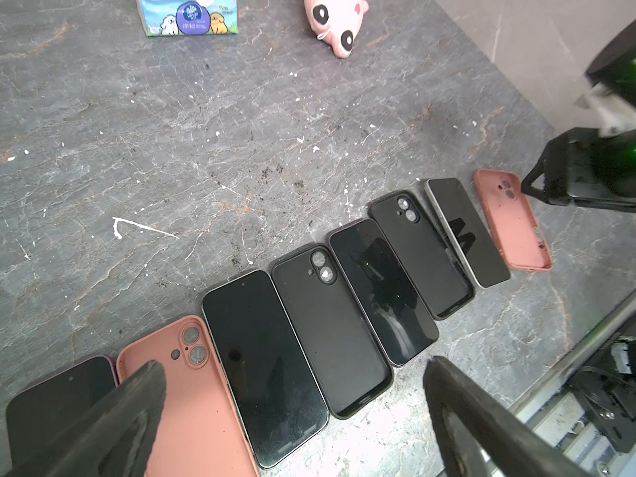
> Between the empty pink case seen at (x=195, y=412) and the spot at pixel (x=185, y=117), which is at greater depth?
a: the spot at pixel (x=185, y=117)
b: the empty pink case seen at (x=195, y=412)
a
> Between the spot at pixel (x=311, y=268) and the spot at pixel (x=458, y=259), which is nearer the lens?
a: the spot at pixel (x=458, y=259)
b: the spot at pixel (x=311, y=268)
b
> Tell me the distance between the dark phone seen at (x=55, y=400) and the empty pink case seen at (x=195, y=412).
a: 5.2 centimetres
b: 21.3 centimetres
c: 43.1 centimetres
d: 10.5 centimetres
d
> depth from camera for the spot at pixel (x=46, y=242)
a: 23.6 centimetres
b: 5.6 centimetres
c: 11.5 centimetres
a
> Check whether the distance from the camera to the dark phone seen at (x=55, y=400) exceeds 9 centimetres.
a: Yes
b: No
a
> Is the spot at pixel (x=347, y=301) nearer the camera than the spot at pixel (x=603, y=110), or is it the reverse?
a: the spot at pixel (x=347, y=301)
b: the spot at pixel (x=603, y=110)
b
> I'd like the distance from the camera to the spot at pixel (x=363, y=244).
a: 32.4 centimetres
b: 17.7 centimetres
a
